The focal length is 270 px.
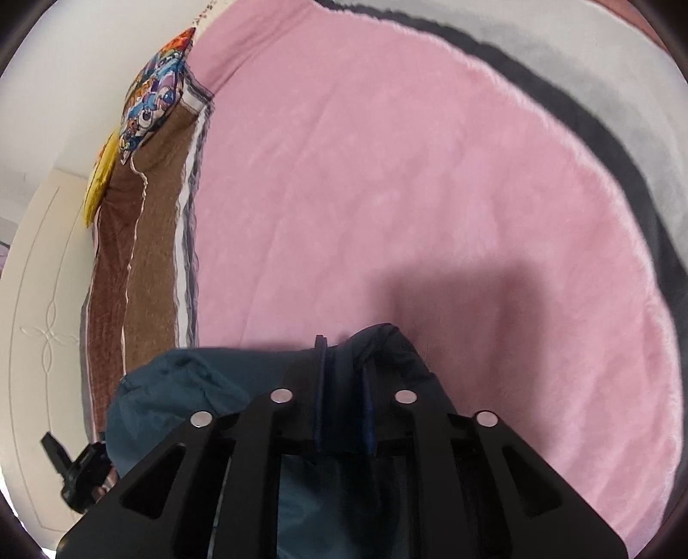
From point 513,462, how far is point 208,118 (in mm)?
602

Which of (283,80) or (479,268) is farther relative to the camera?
(283,80)

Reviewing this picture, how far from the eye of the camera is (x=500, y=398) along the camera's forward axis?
0.309ft

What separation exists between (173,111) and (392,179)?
2.430ft

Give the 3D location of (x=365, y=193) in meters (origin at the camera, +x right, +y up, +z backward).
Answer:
(0.013, 0.054, -0.152)

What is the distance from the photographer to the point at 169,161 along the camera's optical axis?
1.577 ft

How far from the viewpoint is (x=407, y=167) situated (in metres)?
0.141

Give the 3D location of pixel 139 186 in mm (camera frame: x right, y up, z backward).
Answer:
(-643, 308, -618)

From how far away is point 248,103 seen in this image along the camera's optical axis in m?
0.303

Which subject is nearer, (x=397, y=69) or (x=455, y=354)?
(x=455, y=354)

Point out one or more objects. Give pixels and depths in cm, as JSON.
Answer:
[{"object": "pink blanket", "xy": [409, 193], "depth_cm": 13.7}, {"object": "patterned cushion", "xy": [155, 99], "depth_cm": 47.3}]

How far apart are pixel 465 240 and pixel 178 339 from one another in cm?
27.5

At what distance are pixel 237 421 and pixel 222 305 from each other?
0.497 feet

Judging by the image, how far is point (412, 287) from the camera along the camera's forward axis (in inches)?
4.92

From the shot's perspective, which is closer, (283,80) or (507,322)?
(507,322)

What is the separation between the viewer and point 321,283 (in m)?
0.153

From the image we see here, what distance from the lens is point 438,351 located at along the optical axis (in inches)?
4.51

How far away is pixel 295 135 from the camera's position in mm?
208
